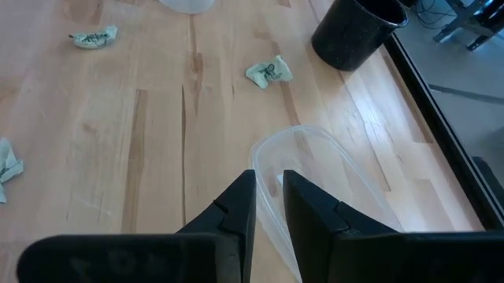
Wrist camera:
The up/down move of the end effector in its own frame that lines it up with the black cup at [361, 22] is 8.2 centimeters up.
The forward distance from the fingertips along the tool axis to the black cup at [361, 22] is 25.1 centimeters.
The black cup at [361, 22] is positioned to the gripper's right.
